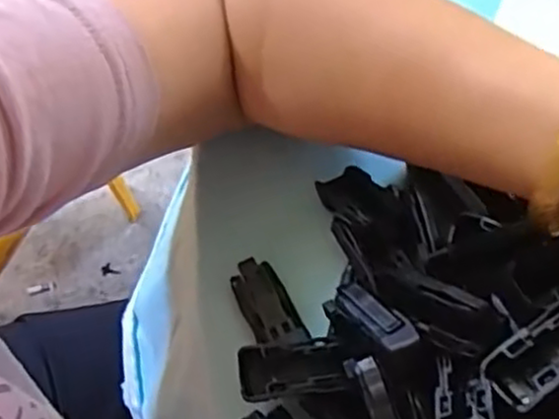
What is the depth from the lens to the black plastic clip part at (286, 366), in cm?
27.0
